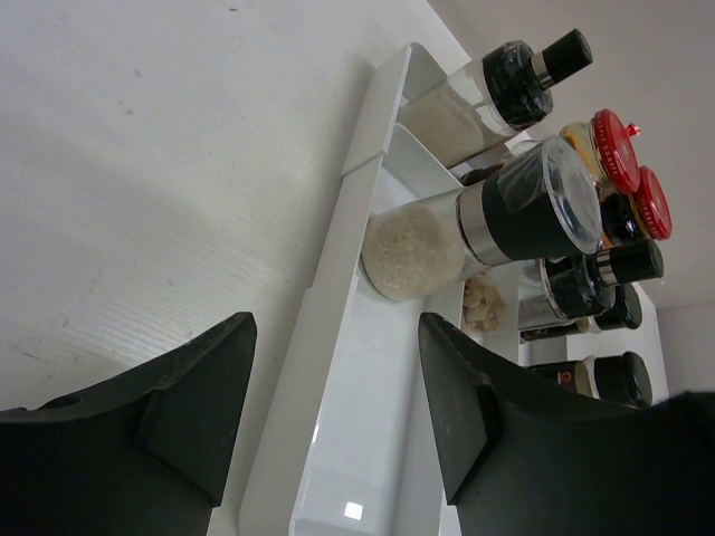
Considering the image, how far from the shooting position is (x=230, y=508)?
7.76 inches

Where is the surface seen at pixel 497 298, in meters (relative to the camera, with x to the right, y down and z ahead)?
(0.117, 0.019, 0.344)

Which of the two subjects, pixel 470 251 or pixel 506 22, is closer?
pixel 470 251

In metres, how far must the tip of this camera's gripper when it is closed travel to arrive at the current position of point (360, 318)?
0.130

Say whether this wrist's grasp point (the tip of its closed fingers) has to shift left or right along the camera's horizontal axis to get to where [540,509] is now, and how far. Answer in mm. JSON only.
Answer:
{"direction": "right", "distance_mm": 31}

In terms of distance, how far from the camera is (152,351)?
0.631 ft

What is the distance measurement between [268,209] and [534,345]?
0.302 metres

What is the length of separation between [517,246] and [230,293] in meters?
0.148

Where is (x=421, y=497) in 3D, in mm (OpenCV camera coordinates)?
(42, 131, 253)

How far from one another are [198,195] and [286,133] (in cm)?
8.3

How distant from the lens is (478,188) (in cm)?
23.4

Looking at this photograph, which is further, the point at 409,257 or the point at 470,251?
the point at 409,257

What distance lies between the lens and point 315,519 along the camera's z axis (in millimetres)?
223

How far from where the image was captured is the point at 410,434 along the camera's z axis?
0.916 ft

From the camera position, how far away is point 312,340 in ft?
0.739

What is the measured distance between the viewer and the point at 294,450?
0.190m

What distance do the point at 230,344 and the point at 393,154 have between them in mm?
233

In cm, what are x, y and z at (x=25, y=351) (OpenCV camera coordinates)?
(-12.2, 2.9, 16.1)

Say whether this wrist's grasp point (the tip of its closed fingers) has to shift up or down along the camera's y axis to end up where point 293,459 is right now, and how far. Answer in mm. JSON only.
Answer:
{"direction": "down", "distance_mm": 64}

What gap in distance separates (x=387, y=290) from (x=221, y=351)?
17.9 cm

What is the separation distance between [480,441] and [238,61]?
0.265m

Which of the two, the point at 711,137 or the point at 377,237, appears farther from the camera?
the point at 711,137

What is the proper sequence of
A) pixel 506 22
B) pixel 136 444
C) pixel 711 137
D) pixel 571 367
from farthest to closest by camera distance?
1. pixel 711 137
2. pixel 506 22
3. pixel 571 367
4. pixel 136 444

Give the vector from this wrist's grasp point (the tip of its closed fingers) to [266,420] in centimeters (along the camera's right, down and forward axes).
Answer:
(-3.7, 5.7, 6.9)

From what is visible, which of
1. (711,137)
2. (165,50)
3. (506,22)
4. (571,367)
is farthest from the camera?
(711,137)

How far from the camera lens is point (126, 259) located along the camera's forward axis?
19.4 centimetres

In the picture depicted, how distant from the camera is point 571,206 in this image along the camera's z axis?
0.666 ft
